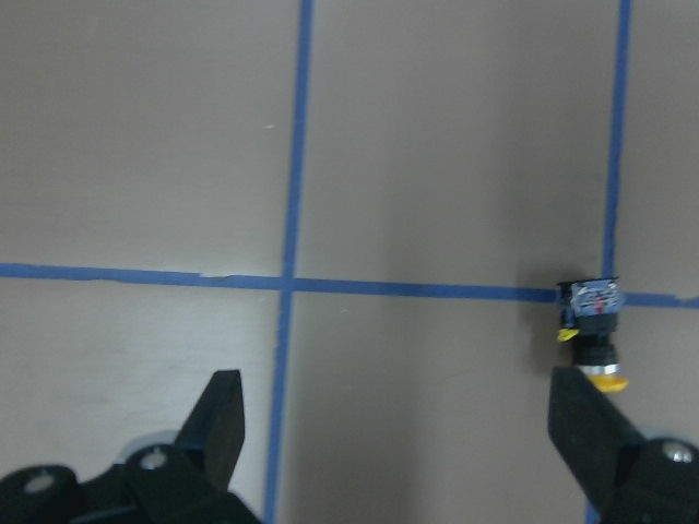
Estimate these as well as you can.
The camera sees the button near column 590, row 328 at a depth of 358 millimetres.
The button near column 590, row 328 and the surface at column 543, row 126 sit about 152 millimetres from each other.
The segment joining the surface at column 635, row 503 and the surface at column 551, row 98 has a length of 357 millimetres.
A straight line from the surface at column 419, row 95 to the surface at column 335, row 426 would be 253 millimetres long.
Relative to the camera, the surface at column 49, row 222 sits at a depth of 371 millimetres.
